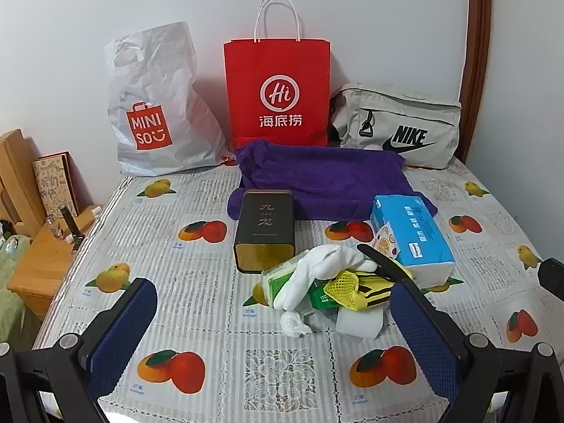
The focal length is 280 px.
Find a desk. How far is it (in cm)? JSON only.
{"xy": [206, 322], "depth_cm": 32.1}
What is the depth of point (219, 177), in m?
0.596
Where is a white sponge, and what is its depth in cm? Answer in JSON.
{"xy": [358, 324], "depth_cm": 28.0}
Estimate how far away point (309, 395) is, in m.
0.246
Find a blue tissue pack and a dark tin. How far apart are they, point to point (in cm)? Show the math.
Blue tissue pack: pixel (413, 240), depth ≈ 35.3 cm
Dark tin: pixel (264, 231), depth ≈ 36.9 cm
Difference in the image plane ≈ 20.7 cm
Depth difference = 36.9 - 35.3 = 1.6 cm
Distance = sqrt(difference in the image plane^2 + depth difference^2) = sqrt(20.7^2 + 1.6^2) = 20.8 cm
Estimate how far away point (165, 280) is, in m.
0.375
